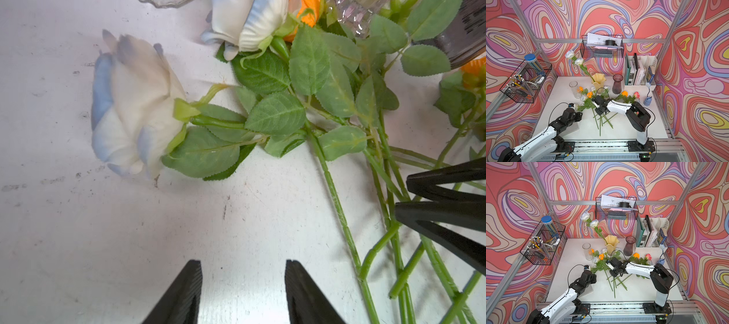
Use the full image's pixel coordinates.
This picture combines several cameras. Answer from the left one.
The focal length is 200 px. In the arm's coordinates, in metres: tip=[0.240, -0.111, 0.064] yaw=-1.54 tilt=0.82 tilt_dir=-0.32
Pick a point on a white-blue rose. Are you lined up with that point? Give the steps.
White-blue rose: pixel (131, 111)
Where the gripper would land, going straight down: (216, 255)
Offset right in the image ≈ -0.058 m
Offset up in the image ≈ 0.071 m
Image right, in the arm's axes = (cos(yaw), sin(yaw)) = (cos(-1.54), sin(-1.54)) = (0.031, -1.000)
Image up, in the arm's axes = (-sin(yaw), cos(yaw)) = (1.000, 0.031)
Move = offset right × image right + offset up × image up = -0.058 × (0.031, -1.000) + 0.071 × (1.000, 0.031) = (0.069, 0.060) m
Goal = tip + move = (0.240, -0.111) + (0.069, 0.060) = (0.309, -0.051) m
Length of the move = √(0.069² + 0.060²) = 0.091 m
Lined up (within 0.02 m)? 0.091 ≥ 0.02, so no
